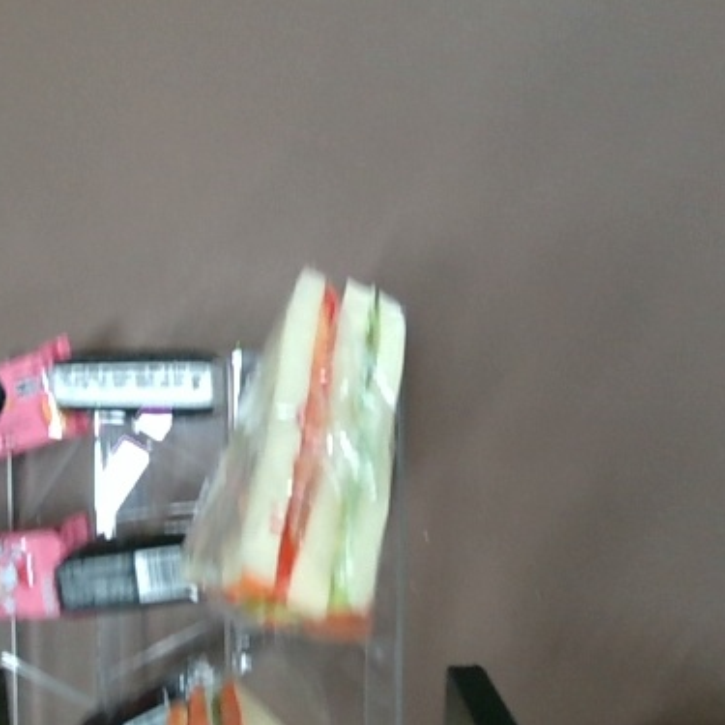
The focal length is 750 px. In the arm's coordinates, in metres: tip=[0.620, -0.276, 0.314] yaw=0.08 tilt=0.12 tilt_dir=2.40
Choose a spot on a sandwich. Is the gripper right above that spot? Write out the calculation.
Sandwich: pixel (287, 532)
Spot straight below the gripper: (269, 586)
Error right in the picture ≈ 0.004 m
Error up in the picture ≈ 0.015 m
Picture right, in the arm's axes = (cos(yaw), sin(yaw)) = (cos(0.08), sin(0.08)) = (0.997, 0.080)
Picture up, in the arm's axes = (-sin(yaw), cos(yaw)) = (-0.080, 0.997)
Move = error right × picture right + error up × picture up = 0.004 × (0.997, 0.080) + 0.015 × (-0.080, 0.997) = (0.003, 0.015) m
Goal = tip + move = (0.620, -0.276) + (0.003, 0.015) = (0.623, -0.261) m
Length of the move = √(0.003² + 0.015²) = 0.015 m
Lined up (within 0.02 m)? 0.015 < 0.02, so yes
